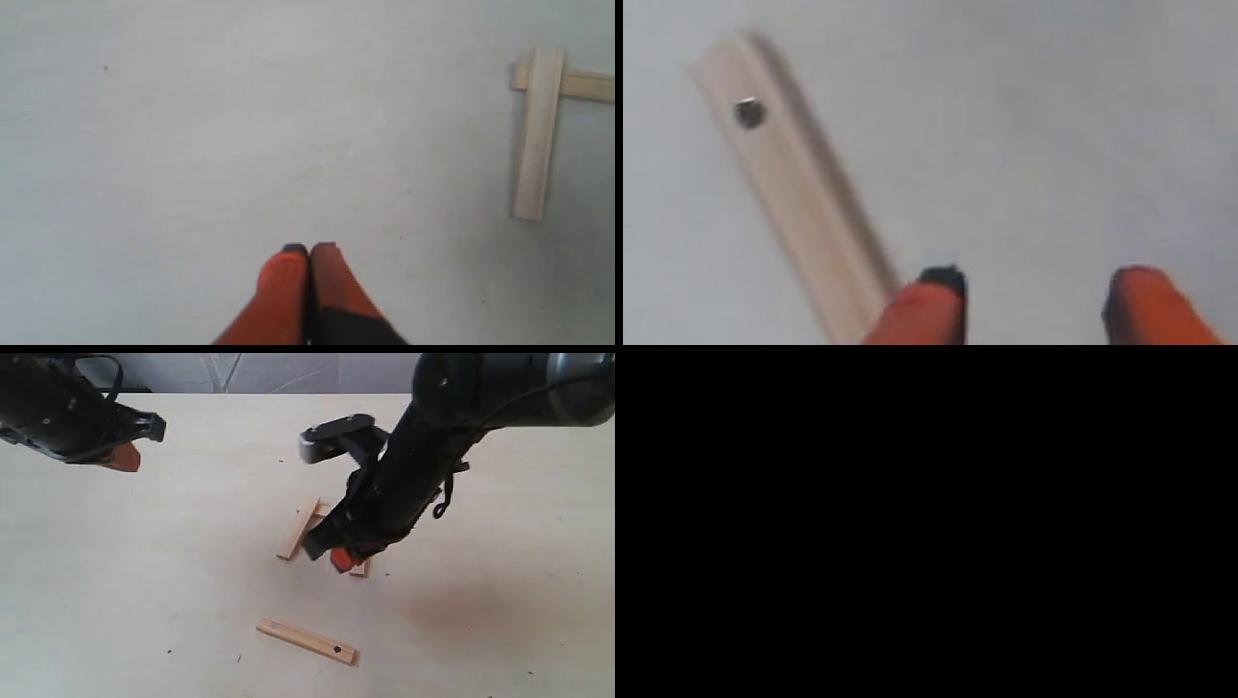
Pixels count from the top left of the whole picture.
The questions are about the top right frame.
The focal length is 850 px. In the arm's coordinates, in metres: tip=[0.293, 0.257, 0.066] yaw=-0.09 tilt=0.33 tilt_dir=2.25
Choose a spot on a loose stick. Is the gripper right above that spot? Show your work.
Loose stick: pixel (792, 181)
Where the gripper would land: (1117, 201)
Gap right in the picture ≈ -0.080 m
Gap up in the picture ≈ 0.000 m
Picture right, in the arm's axes = (cos(yaw), sin(yaw)) = (cos(-0.09), sin(-0.09)) = (0.996, -0.090)
Picture up, in the arm's axes = (-sin(yaw), cos(yaw)) = (0.090, 0.996)
Move = gap right × picture right + gap up × picture up = -0.080 × (0.996, -0.090) + 0.000 × (0.090, 0.996) = (-0.080, 0.007) m
Target = tip + move = (0.293, 0.257) + (-0.080, 0.007) = (0.213, 0.264) m
Distance to move = √((-0.080)² + 0.007²) = 0.080 m
Lined up (within 0.02 m)? 0.080 ≥ 0.02, so no
